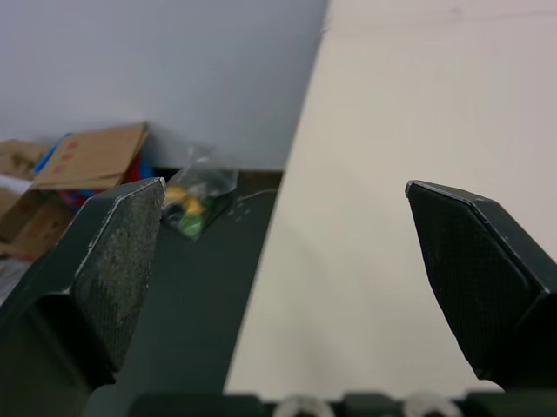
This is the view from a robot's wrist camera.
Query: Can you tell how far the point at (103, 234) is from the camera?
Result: Roughly 2.5 inches from the viewpoint.
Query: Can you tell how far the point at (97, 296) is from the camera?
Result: Roughly 2.4 inches from the viewpoint.
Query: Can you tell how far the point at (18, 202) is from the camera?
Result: Roughly 37.0 inches from the viewpoint.
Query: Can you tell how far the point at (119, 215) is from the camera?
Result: Roughly 2.8 inches from the viewpoint.
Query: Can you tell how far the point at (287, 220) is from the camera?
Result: Roughly 9.5 inches from the viewpoint.
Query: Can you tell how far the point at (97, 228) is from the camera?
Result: Roughly 2.5 inches from the viewpoint.
